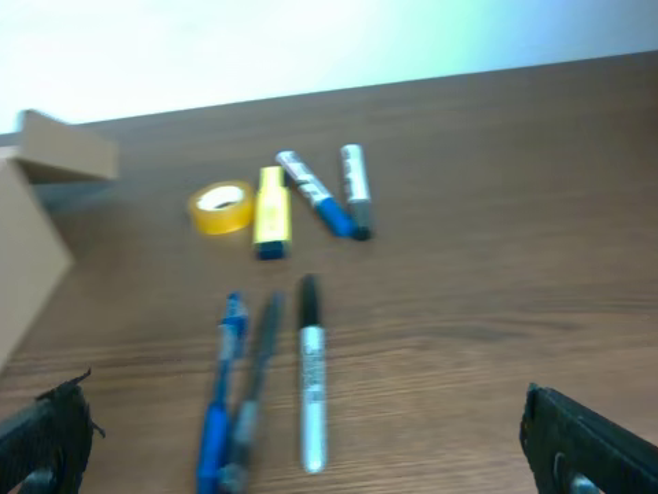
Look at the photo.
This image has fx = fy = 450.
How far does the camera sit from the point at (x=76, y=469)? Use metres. Approx. 0.086m
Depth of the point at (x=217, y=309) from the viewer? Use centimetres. Approx. 31.3cm
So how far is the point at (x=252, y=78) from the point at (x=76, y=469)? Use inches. Approx. 21.9in
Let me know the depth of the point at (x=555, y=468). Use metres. Approx. 0.085m
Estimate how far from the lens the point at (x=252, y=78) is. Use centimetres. Approx. 57.3cm
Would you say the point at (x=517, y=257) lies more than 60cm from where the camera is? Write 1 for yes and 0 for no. 0
